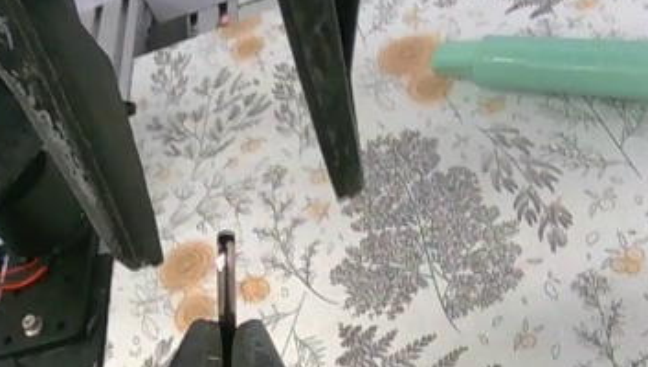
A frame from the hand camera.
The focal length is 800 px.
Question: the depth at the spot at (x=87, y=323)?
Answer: Looks like 49.2 cm.

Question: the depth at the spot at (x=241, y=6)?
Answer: Looks like 73.9 cm.

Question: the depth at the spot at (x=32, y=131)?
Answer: Looks like 47.7 cm.

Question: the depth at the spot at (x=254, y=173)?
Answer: Looks like 54.8 cm.

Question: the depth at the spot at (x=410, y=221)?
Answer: Looks like 47.8 cm.

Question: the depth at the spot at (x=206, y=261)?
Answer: Looks like 50.4 cm.

